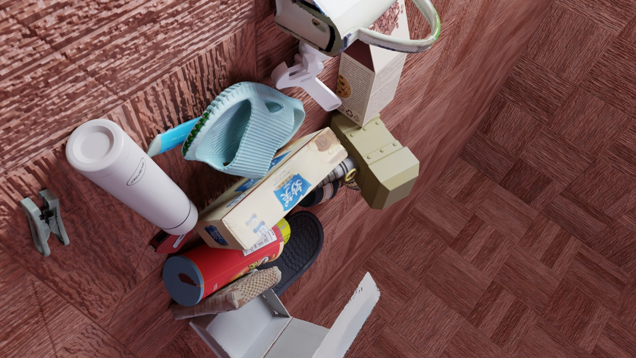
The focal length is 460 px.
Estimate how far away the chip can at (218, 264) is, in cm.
77.8
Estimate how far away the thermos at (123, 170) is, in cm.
49.8
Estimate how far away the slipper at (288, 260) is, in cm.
106.6
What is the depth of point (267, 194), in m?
0.640
